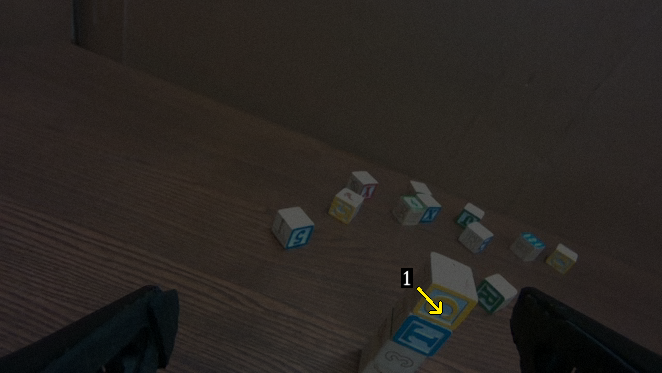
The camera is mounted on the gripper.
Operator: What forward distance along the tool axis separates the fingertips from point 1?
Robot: about 8.1 centimetres
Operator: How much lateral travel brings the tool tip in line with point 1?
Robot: right 6.7 centimetres
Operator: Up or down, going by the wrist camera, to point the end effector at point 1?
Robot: down
